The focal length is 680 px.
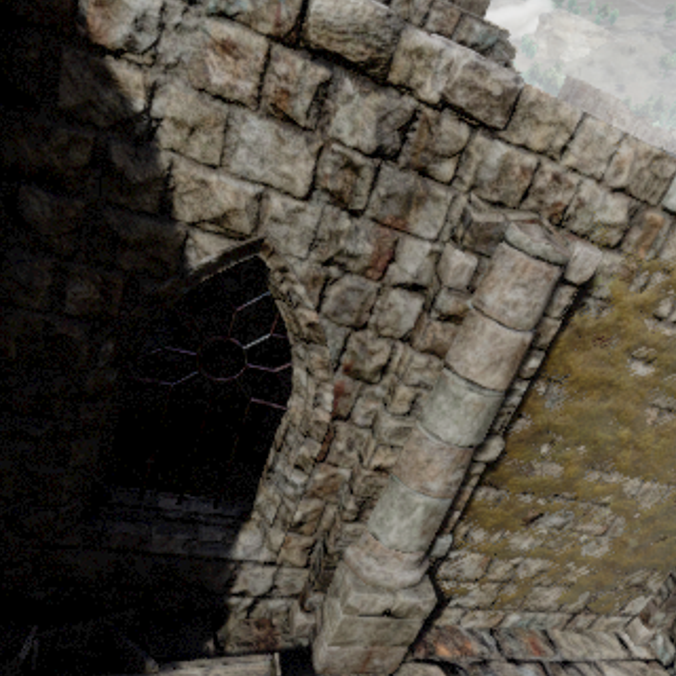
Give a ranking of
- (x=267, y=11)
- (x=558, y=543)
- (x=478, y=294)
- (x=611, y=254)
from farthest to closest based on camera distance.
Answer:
(x=558, y=543) → (x=611, y=254) → (x=478, y=294) → (x=267, y=11)

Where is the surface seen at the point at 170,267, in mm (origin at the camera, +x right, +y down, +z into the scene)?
(-1244, -506, 5505)

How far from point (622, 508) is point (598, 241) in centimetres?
367

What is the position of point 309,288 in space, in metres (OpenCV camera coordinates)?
(-0.20, -0.38, 5.79)

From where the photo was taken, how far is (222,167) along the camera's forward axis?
17.2ft

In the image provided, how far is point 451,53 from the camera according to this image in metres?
5.16

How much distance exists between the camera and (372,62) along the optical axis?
16.5 feet

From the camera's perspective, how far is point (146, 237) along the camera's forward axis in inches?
212

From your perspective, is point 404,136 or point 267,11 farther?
point 404,136

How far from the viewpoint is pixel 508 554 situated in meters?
7.81

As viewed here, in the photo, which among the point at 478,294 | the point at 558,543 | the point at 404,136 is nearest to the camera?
the point at 404,136

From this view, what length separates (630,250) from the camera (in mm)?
6206

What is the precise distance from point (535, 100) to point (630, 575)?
21.5ft

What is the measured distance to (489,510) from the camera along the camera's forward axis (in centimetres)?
738

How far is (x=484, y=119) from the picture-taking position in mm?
5370

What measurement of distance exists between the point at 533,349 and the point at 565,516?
2.71 m

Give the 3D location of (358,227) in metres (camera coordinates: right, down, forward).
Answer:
(0.20, -0.87, 5.63)

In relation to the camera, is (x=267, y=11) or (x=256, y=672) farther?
(x=256, y=672)

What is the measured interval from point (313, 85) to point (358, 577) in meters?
4.54

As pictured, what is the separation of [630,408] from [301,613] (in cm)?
430

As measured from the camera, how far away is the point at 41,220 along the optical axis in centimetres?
520

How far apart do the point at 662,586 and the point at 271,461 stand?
6129 millimetres

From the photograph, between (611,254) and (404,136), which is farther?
(611,254)
